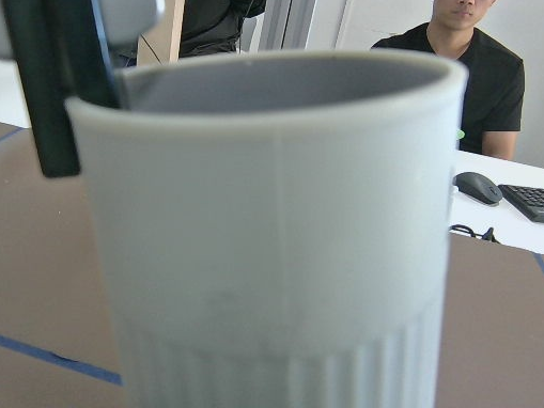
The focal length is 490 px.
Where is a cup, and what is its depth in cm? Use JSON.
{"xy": [267, 188], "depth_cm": 10.5}
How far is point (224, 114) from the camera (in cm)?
18.3
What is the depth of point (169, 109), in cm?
17.5
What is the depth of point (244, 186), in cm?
10.5
